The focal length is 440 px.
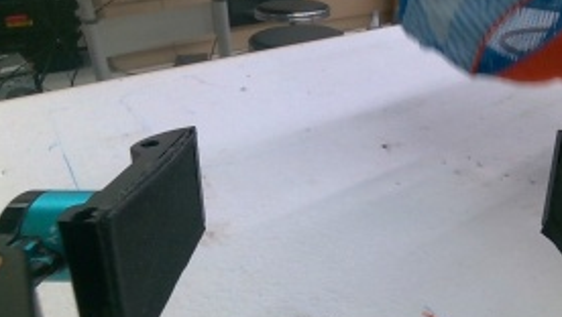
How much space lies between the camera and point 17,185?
0.891 feet

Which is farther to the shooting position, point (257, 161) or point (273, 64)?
point (273, 64)

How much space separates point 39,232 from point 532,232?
0.199 metres

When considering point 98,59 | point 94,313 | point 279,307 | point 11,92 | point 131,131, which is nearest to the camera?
point 94,313

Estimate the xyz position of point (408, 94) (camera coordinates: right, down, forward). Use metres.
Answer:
(0.106, -0.053, 0.356)

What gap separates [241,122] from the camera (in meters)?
0.328

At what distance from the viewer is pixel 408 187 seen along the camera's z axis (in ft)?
0.782

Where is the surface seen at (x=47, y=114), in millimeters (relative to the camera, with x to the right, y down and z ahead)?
(-180, -35, 363)

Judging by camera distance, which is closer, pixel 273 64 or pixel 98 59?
pixel 273 64

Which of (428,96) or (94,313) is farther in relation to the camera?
(428,96)

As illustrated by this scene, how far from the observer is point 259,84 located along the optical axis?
15.68 inches

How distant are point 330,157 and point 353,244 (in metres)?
0.081

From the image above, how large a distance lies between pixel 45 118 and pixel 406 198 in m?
0.279

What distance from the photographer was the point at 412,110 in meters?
0.328

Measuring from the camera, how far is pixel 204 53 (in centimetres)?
244.4

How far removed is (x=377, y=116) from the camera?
32.2 cm

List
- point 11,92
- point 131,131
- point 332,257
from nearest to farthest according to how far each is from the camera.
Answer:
point 332,257, point 131,131, point 11,92

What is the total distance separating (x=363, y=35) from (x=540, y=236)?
0.383 m

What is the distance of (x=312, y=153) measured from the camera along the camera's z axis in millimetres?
280

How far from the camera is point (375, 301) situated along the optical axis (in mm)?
173

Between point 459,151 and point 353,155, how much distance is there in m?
0.067

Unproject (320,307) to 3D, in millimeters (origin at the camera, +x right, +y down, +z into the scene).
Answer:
(16, 57, 173)

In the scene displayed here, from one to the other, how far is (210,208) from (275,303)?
0.075 meters
